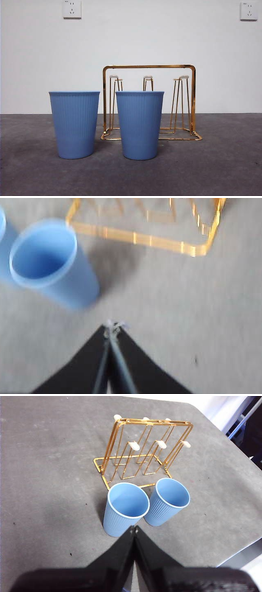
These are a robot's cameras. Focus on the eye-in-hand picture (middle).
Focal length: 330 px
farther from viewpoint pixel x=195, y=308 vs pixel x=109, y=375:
pixel x=195, y=308
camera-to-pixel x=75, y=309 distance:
44.3 cm
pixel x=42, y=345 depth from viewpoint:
43.3 cm
